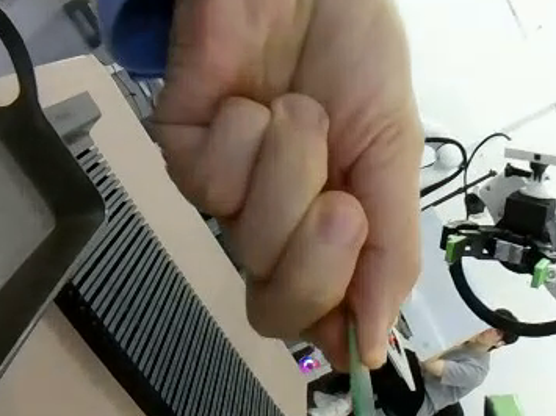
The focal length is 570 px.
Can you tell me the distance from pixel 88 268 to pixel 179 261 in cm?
20.2

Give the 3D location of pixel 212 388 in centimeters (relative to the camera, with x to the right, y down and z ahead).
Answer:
(-6.4, 17.4, 52.7)

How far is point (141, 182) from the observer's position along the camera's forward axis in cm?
64.4

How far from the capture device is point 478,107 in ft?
13.382

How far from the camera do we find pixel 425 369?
2.845 meters

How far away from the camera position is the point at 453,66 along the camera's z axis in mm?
3962

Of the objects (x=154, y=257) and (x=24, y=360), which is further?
(x=154, y=257)

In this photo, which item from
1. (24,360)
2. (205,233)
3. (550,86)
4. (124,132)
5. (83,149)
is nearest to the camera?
(24,360)

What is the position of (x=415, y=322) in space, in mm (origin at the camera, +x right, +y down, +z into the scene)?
(615, 505, 2439)

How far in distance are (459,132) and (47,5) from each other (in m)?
3.002

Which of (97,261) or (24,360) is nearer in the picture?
(24,360)

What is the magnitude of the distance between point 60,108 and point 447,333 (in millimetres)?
2237

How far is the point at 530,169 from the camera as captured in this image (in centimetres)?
62.2

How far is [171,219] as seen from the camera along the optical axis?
0.680 meters

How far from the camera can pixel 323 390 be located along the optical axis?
2.961 meters

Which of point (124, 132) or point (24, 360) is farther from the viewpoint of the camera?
point (124, 132)

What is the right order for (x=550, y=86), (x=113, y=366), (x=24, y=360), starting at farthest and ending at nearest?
1. (x=550, y=86)
2. (x=113, y=366)
3. (x=24, y=360)

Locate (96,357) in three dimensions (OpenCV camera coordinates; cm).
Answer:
(-14.4, 11.6, 42.1)

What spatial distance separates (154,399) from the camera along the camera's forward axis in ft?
1.441

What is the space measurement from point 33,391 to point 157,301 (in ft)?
0.624

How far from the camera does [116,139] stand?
641mm

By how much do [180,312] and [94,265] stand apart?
130mm

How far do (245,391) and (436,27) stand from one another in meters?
3.780
